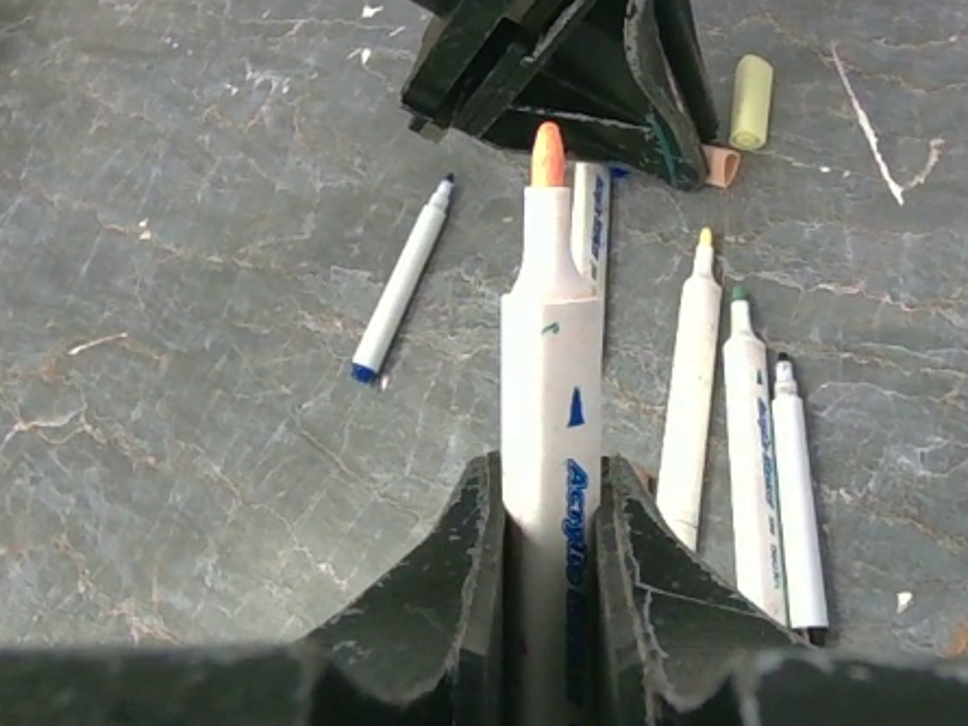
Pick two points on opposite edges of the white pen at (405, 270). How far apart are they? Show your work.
Actual span ≈ 8.5 cm
Edges: (359, 382), (446, 175)
Span in pixels = √((446 − 359)² + (382 − 175)²) = 225 px
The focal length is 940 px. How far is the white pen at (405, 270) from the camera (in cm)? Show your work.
Distance from the camera = focal length × actual span / span in pixels = 940 × 8.5 / 225 = 35.5 cm
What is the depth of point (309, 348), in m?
0.36
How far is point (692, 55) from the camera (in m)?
0.29
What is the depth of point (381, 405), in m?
0.34
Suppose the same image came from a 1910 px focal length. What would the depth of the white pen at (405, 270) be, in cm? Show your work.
Distance from the camera = focal length × actual span / span in pixels = 1910 × 8.5 / 225 = 72.2 cm
